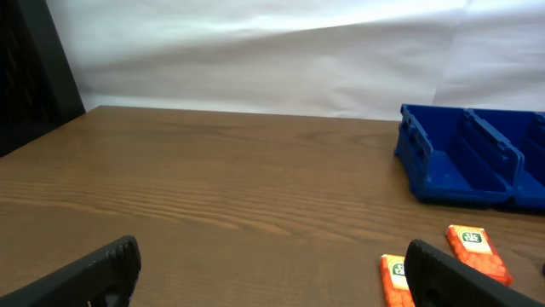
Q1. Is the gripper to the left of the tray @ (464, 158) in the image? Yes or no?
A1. Yes.

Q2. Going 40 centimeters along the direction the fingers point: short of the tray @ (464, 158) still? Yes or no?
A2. No.

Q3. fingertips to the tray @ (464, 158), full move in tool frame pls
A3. Right by 27.7 centimeters, down by 11.5 centimeters and forward by 31.3 centimeters.

